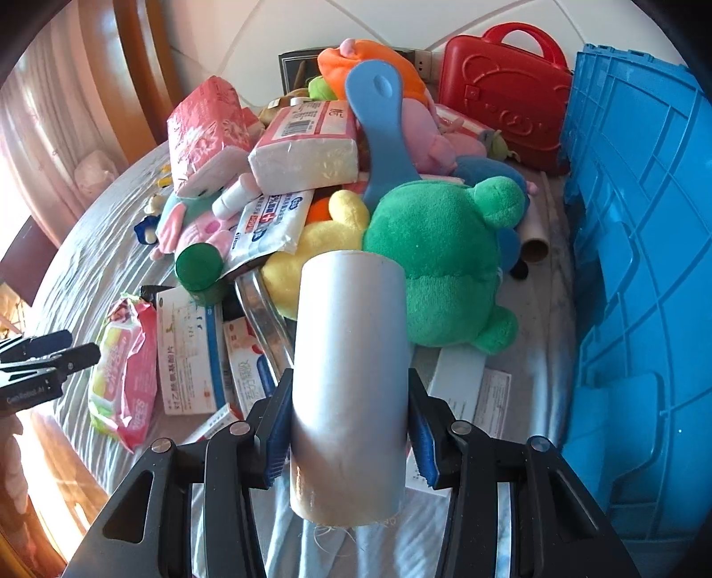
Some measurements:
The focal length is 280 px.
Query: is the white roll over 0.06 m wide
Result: no
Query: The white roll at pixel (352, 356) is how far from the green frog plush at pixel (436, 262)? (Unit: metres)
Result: 0.092
